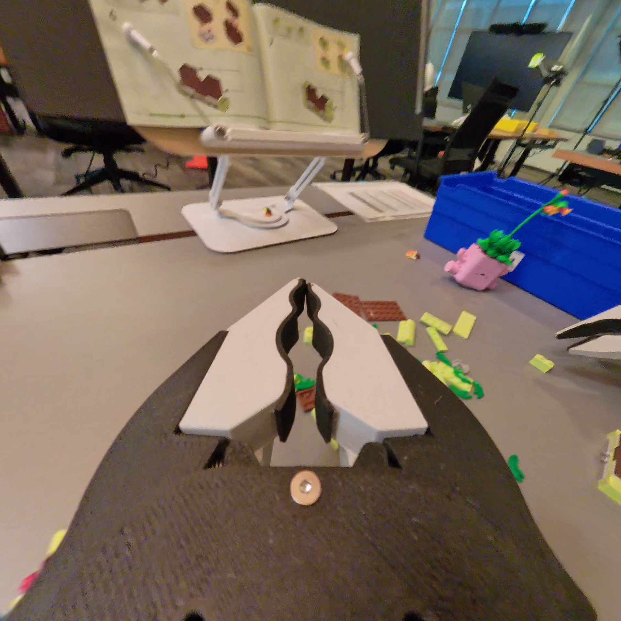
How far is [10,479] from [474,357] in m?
0.367

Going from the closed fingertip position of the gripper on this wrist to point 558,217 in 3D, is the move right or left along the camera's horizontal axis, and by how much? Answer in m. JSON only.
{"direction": "right", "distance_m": 0.449}

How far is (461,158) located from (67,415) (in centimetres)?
259.3

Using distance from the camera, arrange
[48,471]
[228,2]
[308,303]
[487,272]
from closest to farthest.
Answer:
[308,303] → [48,471] → [228,2] → [487,272]

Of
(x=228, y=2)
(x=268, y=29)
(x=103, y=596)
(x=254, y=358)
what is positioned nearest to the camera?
(x=103, y=596)

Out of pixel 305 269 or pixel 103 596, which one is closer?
pixel 103 596

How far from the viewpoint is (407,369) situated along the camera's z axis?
8.1cm

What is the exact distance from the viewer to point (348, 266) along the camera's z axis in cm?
37.3

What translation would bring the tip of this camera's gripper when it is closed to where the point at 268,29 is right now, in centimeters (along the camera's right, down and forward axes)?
(-4.2, -26.6, 10.8)

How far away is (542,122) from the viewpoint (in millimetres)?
4891

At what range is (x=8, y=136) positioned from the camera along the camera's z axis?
98.47 inches

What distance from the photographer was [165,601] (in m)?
0.038

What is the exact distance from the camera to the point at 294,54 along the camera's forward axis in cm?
28.0

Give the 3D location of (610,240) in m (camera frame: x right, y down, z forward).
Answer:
(0.343, -0.080, 0.298)

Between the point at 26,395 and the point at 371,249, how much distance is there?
1.353 ft

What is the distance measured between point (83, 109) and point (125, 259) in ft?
0.486

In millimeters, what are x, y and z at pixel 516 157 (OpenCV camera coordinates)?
(3417, -2537, 4325)

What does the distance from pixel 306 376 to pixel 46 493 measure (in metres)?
0.171

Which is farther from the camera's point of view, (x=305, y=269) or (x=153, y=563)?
(x=305, y=269)

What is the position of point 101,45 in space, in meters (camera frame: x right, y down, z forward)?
(-0.164, -0.208, 0.205)

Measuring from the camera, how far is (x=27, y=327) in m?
0.222

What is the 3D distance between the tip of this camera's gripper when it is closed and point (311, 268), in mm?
207

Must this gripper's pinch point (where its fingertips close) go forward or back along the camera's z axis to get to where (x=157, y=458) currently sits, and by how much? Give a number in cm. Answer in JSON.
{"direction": "back", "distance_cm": 9.4}

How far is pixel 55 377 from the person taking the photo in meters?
0.194

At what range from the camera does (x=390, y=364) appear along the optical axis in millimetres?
83

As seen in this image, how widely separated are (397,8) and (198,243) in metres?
0.395

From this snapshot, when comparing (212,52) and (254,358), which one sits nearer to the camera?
(254,358)
